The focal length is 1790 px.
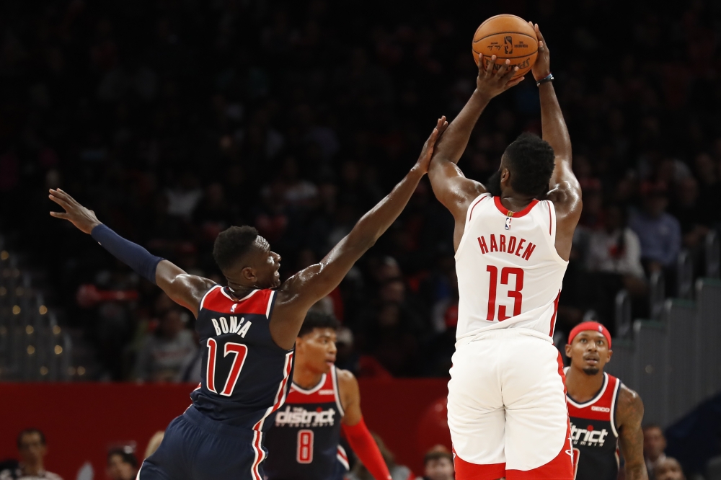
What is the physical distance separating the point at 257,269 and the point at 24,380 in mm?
10238

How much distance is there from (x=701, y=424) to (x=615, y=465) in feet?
24.3

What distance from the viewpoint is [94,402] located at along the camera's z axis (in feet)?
57.2

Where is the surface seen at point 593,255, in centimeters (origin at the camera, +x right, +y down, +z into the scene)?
(278, 19, 2140)

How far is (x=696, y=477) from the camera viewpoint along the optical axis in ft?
59.6

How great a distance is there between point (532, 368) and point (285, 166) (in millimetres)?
15254

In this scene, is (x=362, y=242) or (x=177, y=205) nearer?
(x=362, y=242)

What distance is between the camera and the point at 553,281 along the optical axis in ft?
28.3

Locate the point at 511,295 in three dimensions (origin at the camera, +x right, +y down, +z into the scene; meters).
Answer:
(0.72, 0.26, 8.51)

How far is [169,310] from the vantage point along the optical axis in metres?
19.2

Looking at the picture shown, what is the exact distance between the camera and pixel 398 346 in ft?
63.4

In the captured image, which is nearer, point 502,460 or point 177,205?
point 502,460

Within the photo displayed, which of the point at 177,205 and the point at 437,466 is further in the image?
the point at 177,205

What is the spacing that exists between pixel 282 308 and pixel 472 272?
100cm

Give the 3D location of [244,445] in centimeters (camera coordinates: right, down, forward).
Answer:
(-57, 102, 885)

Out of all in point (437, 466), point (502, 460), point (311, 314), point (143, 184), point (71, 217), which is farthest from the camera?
point (143, 184)

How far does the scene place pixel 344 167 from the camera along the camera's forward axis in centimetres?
2367

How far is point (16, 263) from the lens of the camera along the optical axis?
69.8ft

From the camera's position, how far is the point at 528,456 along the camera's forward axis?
26.9ft

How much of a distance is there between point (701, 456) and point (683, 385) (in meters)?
0.80

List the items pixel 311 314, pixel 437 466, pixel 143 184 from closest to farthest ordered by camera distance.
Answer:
pixel 311 314, pixel 437 466, pixel 143 184

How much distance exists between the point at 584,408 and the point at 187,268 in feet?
28.7

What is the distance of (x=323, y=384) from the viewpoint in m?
13.3
